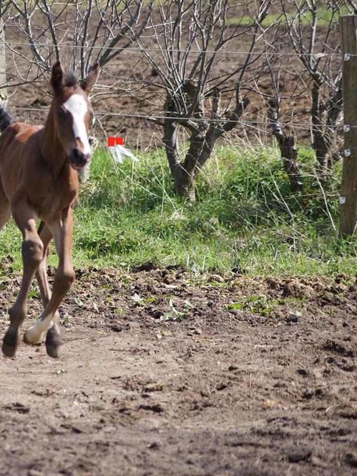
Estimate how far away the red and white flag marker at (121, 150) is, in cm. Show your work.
Opposite edges: (107, 137), (138, 160)
Actual size parallel to the image plane ≈ 42.1 cm
Size in pixels = √((138 - 107)² + (160 - 137)²) = 39 px
Focal length ≈ 1540 px
Depth = focal length · actual size / size in pixels = 1540 · 42.1 / 39 = 1662.4 cm
